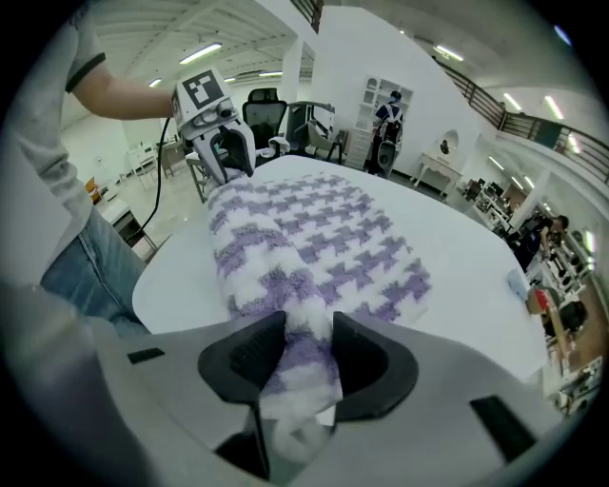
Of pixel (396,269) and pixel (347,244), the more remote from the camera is pixel (347,244).
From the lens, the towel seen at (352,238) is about 8.7 inches away.
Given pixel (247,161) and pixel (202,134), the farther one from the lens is pixel (247,161).
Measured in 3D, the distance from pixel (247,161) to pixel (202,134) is 3.6 inches.
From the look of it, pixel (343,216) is 10.1 inches from the camera.
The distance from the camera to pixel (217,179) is 8.1 inches.
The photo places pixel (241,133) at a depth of 8.0 inches.
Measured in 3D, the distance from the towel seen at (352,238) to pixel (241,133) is 10.5 inches.
